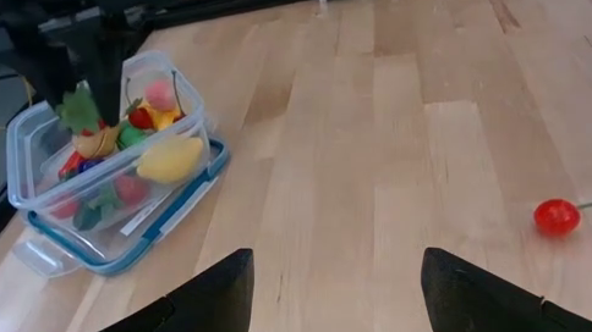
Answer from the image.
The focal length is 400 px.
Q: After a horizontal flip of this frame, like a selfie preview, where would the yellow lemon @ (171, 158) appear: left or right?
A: right
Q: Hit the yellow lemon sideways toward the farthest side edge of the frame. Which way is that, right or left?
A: right
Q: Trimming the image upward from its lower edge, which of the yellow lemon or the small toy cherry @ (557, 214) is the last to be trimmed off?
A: the yellow lemon
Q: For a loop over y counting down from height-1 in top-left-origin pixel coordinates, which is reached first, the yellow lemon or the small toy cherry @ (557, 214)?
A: the small toy cherry
